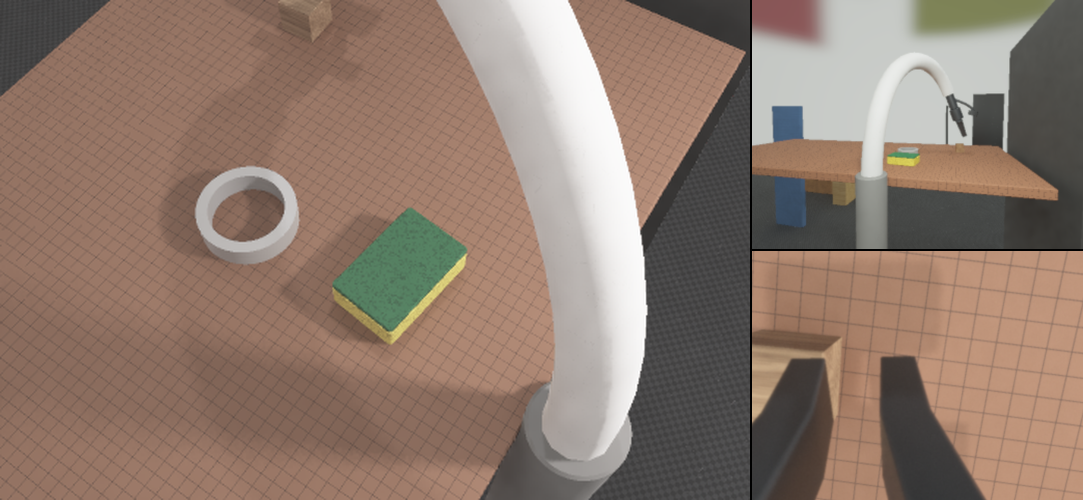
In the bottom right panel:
The spot at pixel column 827, row 320 farther than the block @ column 765, row 366 by? Answer in inches. Reply in plain English.
Answer:
Compared with the block @ column 765, row 366, the spot at pixel column 827, row 320 is farther from the lens by 1.5 in.
Estimate how far the block @ column 765, row 366 lies from the spot at pixel column 1069, row 258 in the physical scene. Answer in inches. Reply in plain English.
Answer:
In the real scene, the spot at pixel column 1069, row 258 and the block @ column 765, row 366 are separated by 5.8 in, point to point.
If you stretched a string from the spot at pixel column 827, row 320 straight to the spot at pixel column 1030, row 375, how long would it be? Answer in inches. Reply in plain English.
Answer:
The direct distance between the spot at pixel column 827, row 320 and the spot at pixel column 1030, row 375 works out to 4.2 in.
What is the distance between the spot at pixel column 948, row 427 and the spot at pixel column 872, row 418, measured point to point? Answer in inches. Reply in plain English.
Answer:
A straight line from the spot at pixel column 948, row 427 to the spot at pixel column 872, row 418 would be 1.6 in long.
